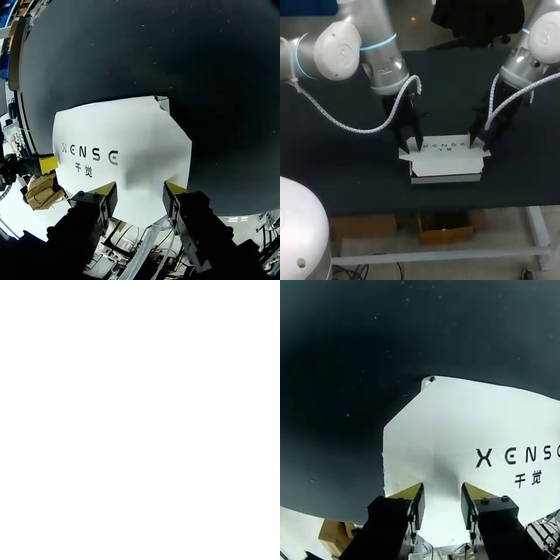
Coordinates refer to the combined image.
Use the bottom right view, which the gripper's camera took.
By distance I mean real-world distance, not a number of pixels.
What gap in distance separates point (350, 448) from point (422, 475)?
9.6 centimetres

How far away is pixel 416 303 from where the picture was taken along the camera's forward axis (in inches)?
5.23

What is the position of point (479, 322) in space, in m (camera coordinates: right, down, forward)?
(0.062, -0.111, 0.142)

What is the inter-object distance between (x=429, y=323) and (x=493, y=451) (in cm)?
14.0

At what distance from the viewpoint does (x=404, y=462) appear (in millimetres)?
117

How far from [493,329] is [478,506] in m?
0.177

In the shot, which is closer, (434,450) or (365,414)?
(434,450)

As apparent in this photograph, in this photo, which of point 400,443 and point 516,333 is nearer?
point 400,443

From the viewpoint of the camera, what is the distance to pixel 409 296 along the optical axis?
13.0cm

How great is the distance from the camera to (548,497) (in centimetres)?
12.4

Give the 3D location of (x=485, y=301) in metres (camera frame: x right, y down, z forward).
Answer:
(0.070, -0.143, 0.135)

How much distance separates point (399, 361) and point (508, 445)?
0.430ft

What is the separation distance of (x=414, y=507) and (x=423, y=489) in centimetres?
2.6

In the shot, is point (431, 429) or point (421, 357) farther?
point (421, 357)

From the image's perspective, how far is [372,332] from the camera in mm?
137

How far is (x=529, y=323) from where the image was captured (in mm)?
143

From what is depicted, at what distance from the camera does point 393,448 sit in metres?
0.120

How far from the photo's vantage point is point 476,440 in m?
0.122

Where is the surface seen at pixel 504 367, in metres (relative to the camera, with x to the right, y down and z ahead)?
(0.096, -0.063, 0.157)

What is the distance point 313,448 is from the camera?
161 millimetres

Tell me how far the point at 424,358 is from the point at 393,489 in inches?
4.87
